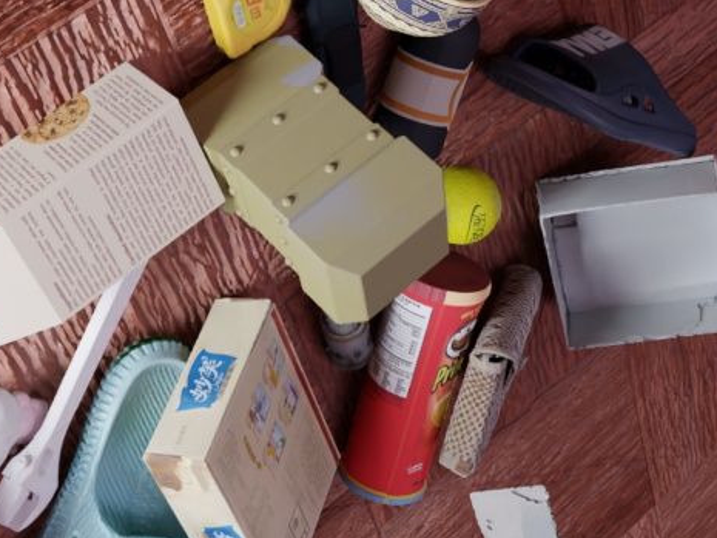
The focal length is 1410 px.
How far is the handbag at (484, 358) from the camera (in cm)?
124.8
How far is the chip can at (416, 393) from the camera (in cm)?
122.1
